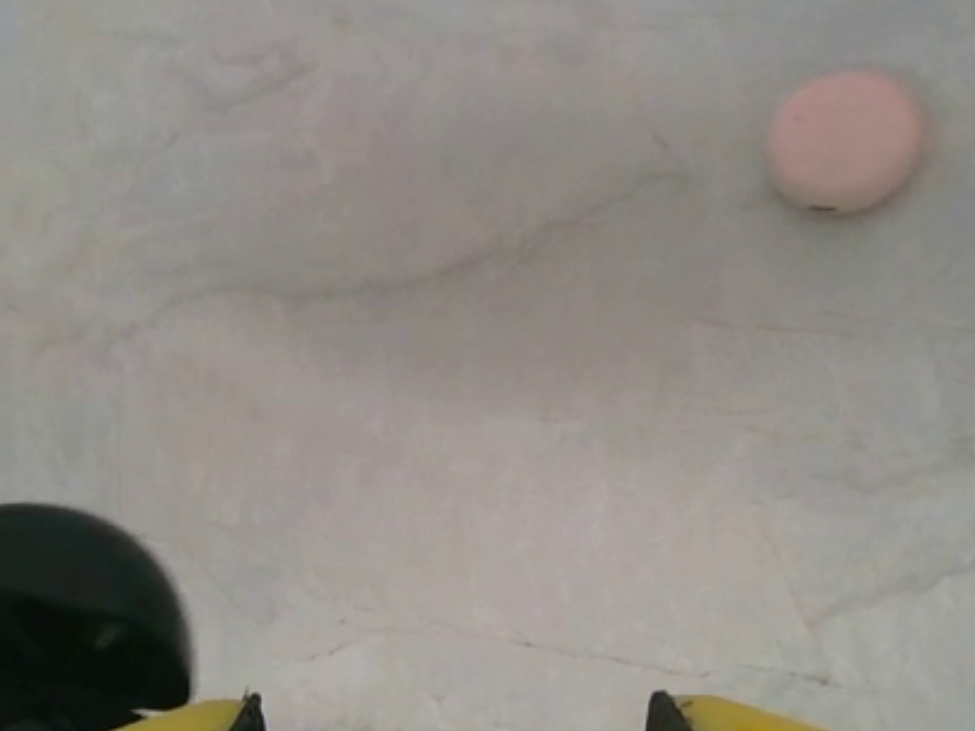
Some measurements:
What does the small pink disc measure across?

48 mm.

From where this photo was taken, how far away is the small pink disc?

313 mm.

